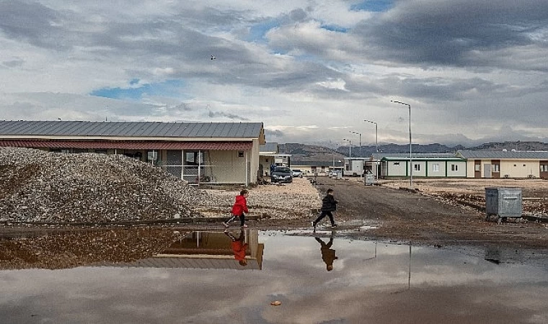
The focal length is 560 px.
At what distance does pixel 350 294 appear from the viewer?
8570 mm

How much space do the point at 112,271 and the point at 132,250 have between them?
2.68m

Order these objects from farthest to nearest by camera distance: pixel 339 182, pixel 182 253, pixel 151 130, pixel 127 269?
pixel 339 182 → pixel 151 130 → pixel 182 253 → pixel 127 269

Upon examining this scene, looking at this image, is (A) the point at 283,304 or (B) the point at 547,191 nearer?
(A) the point at 283,304

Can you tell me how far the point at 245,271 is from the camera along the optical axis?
34.4 feet

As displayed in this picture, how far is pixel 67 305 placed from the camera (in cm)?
784

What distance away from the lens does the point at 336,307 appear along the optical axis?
774 cm

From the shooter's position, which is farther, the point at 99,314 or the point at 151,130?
the point at 151,130

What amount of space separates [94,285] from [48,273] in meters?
1.52

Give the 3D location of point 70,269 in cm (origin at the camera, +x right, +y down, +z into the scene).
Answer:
(-382, 202, 1050)

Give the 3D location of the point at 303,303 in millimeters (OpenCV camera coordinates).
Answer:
(426, 2018, 7965)

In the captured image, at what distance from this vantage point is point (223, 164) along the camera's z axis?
135 feet

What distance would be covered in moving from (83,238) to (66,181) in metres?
6.98

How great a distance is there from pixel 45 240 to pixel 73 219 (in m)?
3.94

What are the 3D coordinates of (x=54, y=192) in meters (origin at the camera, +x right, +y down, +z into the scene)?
(-8.08, 1.13, 20.58)

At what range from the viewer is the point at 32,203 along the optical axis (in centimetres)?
1962

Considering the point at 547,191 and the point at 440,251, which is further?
the point at 547,191

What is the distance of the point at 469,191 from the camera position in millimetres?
41312

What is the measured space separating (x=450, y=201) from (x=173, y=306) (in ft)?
83.7

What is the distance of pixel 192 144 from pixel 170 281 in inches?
1247

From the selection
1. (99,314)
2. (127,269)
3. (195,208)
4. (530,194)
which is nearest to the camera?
(99,314)

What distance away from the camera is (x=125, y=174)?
23.8m

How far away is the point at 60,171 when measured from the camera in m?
22.8
